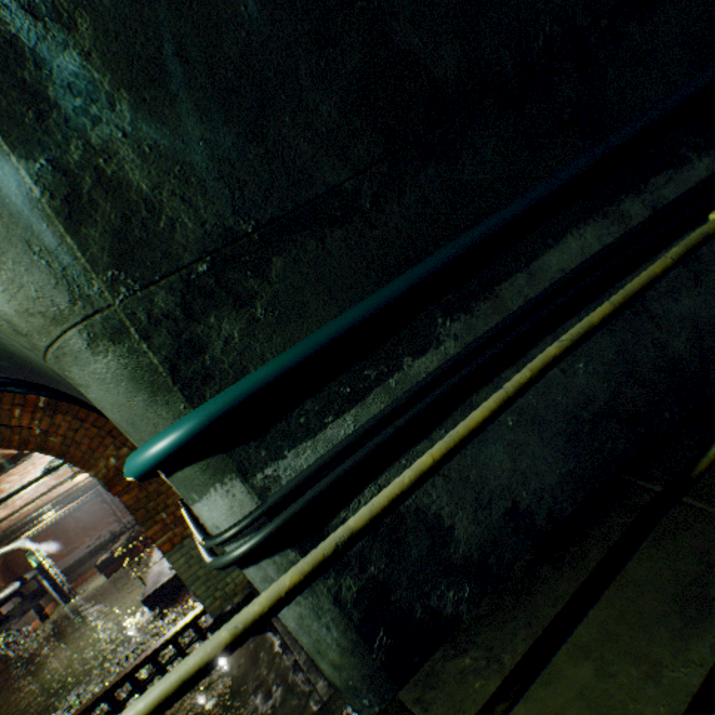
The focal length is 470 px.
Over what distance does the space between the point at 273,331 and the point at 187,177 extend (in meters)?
0.77

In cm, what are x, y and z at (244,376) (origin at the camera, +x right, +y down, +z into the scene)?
(-53, 9, 228)

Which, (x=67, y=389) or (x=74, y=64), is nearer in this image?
(x=74, y=64)

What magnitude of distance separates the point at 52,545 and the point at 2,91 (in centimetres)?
5165

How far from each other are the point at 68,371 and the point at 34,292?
1.16 ft

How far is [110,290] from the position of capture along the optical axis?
2.09 metres

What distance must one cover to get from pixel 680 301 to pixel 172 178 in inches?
114

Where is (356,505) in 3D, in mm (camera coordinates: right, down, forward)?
(1, 746, 2358)

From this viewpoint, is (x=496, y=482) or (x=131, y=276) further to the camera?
(x=496, y=482)

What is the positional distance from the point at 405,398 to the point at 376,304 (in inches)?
19.9

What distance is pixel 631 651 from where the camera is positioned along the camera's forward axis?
5.45 ft

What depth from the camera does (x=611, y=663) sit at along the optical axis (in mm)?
1668

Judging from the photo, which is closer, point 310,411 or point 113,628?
point 310,411

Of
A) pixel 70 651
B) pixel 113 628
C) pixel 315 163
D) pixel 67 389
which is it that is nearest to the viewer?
pixel 315 163

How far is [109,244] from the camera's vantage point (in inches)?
81.6

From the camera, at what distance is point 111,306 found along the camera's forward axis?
209 cm

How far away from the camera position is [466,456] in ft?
8.47

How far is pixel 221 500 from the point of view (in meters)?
2.18

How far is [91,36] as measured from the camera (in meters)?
1.89

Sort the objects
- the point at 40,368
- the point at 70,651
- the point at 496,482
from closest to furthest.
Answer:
the point at 496,482 < the point at 40,368 < the point at 70,651

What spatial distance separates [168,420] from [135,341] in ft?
1.20

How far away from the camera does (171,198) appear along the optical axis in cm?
217

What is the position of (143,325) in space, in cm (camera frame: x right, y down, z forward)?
(-92, -13, 214)
